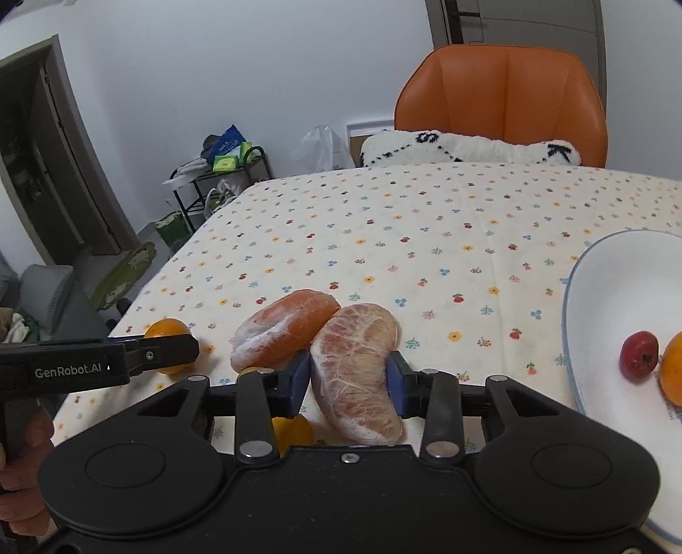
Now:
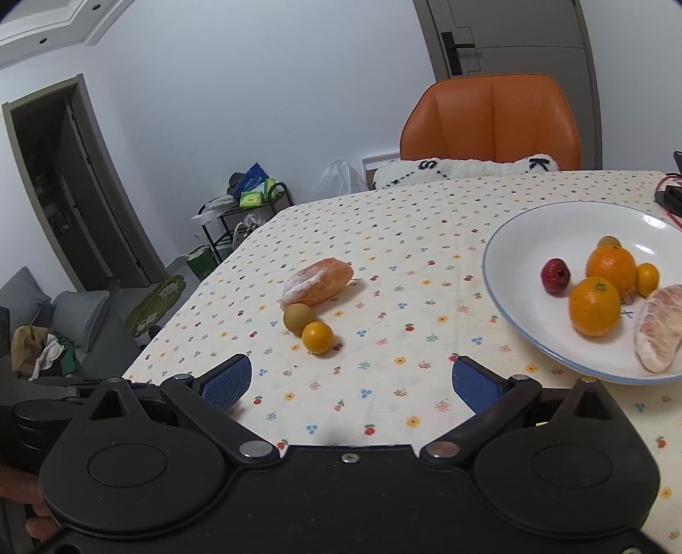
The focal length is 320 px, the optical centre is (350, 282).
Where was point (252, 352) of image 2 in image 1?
hidden
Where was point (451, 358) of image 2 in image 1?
hidden
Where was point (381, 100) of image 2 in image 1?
[372, 63]
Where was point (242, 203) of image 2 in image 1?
[215, 168]
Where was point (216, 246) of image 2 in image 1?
[188, 212]
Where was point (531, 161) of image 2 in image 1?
[549, 147]
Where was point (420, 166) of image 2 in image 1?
[418, 139]
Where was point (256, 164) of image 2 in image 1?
[232, 126]
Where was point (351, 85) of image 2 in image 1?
[340, 46]
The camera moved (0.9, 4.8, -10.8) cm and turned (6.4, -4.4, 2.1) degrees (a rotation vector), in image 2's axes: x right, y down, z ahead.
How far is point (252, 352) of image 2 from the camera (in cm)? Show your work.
Match in image 1: hidden, so can't triangulate
Depth: about 26.4 cm
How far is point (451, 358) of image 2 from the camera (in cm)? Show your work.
Match in image 1: hidden, so can't triangulate
Depth: about 20.2 cm
